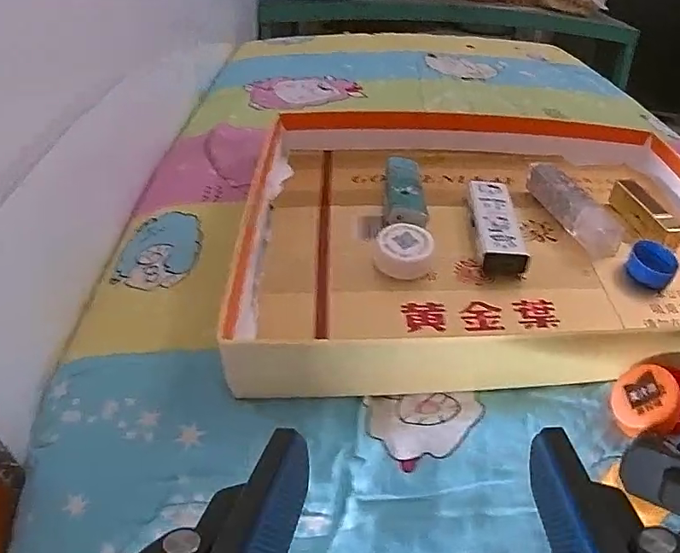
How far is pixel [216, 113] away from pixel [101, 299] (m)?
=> Roughly 0.263 m in a straight line.
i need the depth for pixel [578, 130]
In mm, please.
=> Looks like 365 mm.
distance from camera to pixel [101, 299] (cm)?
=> It's about 26.0 cm away.
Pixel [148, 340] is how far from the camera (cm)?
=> It's about 23.5 cm away.
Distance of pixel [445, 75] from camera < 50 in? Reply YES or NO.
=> YES
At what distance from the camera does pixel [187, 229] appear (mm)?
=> About 307 mm.
